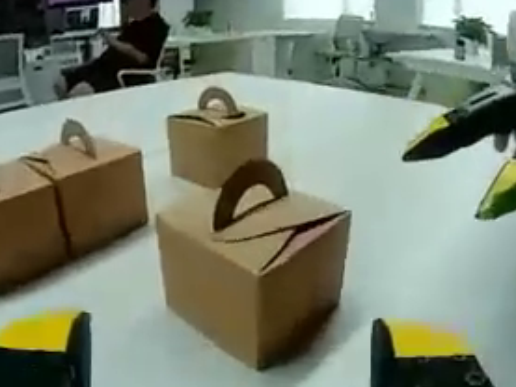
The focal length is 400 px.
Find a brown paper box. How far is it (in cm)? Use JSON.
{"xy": [252, 266], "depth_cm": 20.1}
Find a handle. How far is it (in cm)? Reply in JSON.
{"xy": [256, 173], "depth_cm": 25.1}
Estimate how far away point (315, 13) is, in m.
5.30
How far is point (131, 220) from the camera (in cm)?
39.0
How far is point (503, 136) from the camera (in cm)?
27.7
